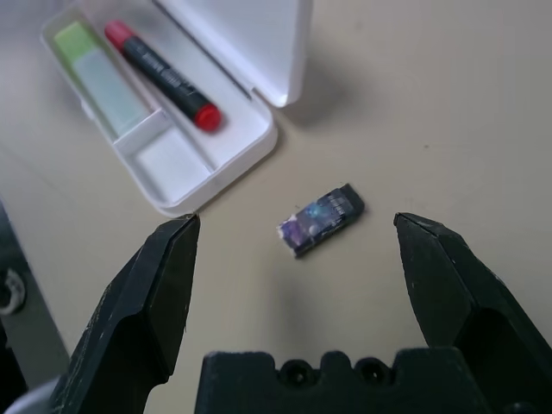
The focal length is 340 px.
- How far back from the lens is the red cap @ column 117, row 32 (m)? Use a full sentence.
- From the lens, the red cap @ column 117, row 32 is about 0.237 metres away.
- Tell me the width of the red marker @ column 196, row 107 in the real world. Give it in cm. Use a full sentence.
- A grasp on the red marker @ column 196, row 107 requires a jaw opening of about 1.5 centimetres.
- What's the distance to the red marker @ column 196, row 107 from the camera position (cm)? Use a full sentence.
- The red marker @ column 196, row 107 sits 20.0 centimetres from the camera.
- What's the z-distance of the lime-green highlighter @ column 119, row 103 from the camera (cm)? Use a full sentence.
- From the lens, the lime-green highlighter @ column 119, row 103 is about 22.8 centimetres away.
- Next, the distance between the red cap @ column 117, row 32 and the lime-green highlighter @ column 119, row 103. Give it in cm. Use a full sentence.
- The segment joining the red cap @ column 117, row 32 and the lime-green highlighter @ column 119, row 103 has a length of 5.4 centimetres.
